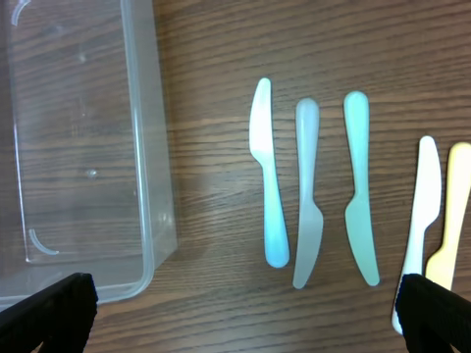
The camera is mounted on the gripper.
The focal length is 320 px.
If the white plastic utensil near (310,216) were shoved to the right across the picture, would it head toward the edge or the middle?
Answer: the edge
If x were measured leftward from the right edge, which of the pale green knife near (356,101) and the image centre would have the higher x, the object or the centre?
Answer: the centre
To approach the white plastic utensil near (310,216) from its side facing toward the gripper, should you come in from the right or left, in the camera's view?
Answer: left
